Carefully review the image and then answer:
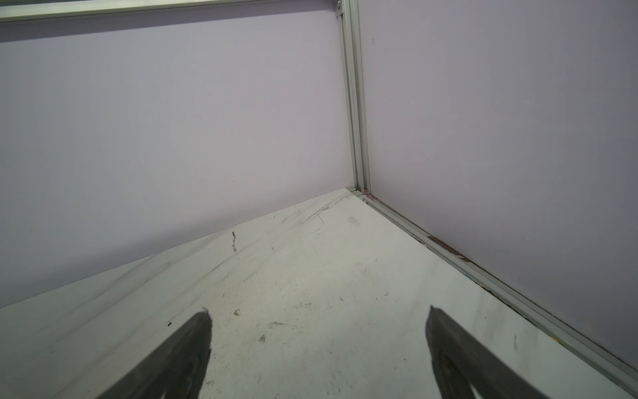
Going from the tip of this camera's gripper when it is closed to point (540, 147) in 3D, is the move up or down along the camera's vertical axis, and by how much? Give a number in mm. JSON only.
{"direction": "up", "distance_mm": 96}

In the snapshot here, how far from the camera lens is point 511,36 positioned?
236 millimetres

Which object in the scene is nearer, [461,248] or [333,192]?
[461,248]

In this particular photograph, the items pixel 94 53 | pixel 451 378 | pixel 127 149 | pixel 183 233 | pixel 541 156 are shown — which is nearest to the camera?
pixel 451 378

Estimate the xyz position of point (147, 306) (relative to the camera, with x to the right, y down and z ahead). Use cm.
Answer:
(-24.5, 15.6, 32.7)

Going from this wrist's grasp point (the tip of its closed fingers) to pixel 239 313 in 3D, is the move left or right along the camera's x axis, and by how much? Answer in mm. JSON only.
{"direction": "left", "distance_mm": 97}

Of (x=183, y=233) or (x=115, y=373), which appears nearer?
(x=115, y=373)

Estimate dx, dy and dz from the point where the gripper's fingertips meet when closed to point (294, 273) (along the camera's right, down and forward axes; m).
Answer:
(-0.030, 0.063, 0.242)

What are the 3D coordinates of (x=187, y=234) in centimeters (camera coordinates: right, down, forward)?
(-27.5, 8.5, 48.3)

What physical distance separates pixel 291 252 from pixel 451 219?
0.899 feet

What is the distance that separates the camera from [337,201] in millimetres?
504

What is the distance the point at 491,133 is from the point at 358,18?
0.330m

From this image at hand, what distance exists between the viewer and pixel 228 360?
0.242 metres

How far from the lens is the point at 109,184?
0.403 meters

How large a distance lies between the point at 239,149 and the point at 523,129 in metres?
0.448

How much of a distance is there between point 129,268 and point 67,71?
0.315m

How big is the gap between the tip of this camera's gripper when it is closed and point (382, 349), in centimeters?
17.9

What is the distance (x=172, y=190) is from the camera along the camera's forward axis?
1.457 feet

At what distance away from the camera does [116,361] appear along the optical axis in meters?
0.263

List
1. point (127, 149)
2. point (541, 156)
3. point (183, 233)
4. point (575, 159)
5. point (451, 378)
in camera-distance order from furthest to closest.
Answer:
point (183, 233), point (127, 149), point (541, 156), point (575, 159), point (451, 378)

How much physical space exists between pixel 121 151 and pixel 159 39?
0.625 ft

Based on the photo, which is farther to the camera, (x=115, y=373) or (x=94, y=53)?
(x=94, y=53)

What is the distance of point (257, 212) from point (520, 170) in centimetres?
46.5

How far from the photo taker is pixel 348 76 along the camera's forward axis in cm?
49.0

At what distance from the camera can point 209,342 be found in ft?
0.311

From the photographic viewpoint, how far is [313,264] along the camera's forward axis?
0.348 meters

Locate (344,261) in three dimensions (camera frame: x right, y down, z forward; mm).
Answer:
(45, 98, 342)
